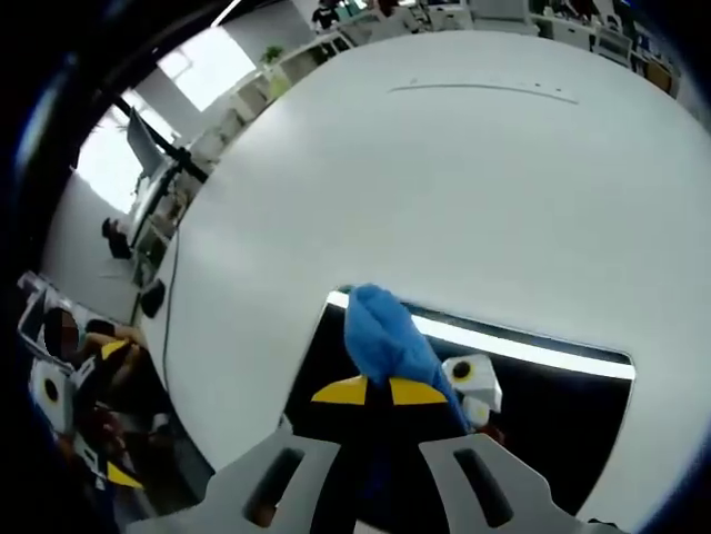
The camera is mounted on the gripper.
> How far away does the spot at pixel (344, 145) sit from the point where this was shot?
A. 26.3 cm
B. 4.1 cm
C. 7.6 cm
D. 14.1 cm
A
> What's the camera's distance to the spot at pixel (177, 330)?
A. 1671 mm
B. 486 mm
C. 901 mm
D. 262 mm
D
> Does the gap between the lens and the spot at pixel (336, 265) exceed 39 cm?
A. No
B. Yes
A
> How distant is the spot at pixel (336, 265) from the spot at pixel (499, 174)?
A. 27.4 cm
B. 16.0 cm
B
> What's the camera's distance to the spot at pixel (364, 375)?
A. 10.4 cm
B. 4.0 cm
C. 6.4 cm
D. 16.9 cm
A
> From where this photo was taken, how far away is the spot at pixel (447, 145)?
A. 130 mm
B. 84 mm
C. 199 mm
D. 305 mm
C
